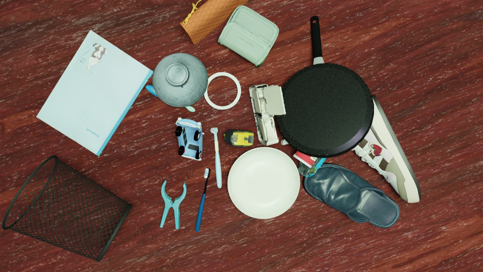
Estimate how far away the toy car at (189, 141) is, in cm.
81.6
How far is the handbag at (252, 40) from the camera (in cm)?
83.3
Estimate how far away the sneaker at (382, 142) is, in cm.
86.6
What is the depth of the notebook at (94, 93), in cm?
85.2
